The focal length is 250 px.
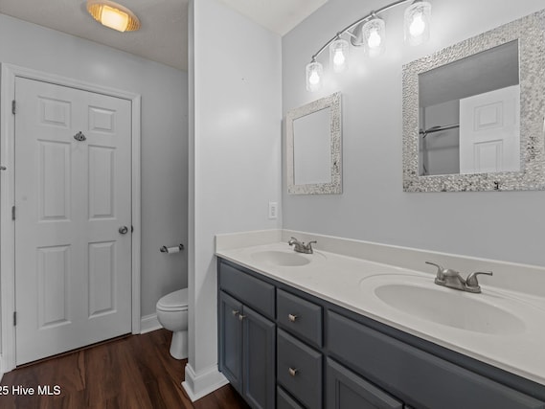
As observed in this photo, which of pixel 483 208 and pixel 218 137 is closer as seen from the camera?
pixel 483 208

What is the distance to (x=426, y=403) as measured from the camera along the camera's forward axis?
2.17ft

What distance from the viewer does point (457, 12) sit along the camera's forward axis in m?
1.06

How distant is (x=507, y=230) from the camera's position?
3.09ft

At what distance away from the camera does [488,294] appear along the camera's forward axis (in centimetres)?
91

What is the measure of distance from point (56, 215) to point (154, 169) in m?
0.80

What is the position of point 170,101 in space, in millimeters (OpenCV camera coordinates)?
(-970, -985, 2447)

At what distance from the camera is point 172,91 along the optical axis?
2.46 meters

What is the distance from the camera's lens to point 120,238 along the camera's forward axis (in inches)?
86.4

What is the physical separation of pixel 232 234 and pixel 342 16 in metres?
1.52

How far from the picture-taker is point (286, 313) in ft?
3.64

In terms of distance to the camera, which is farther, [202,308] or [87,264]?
[87,264]

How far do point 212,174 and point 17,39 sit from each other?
5.55 ft

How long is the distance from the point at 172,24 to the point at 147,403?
2.49 m

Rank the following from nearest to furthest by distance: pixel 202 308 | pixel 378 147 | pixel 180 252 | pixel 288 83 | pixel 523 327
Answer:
pixel 523 327
pixel 378 147
pixel 202 308
pixel 288 83
pixel 180 252

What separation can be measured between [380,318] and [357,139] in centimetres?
102

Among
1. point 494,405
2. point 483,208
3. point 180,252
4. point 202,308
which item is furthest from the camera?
point 180,252

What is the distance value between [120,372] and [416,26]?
2617mm

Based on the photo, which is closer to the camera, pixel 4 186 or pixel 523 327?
pixel 523 327

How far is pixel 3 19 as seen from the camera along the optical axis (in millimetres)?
1777

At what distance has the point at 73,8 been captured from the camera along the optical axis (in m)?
1.72

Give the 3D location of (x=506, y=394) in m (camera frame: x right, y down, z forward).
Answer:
(0.51, 0.42, 0.54)

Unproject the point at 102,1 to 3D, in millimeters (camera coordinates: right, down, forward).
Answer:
(-1078, -1288, 1644)
